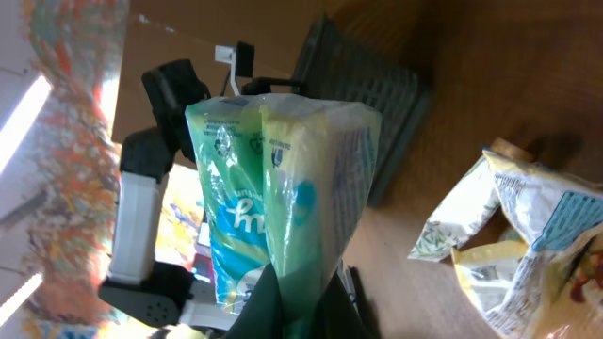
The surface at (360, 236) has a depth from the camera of 31in.
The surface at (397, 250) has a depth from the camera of 24in.
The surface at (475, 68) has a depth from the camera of 22in.
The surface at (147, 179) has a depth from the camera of 18in.
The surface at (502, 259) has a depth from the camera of 13in.
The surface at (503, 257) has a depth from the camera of 13in.
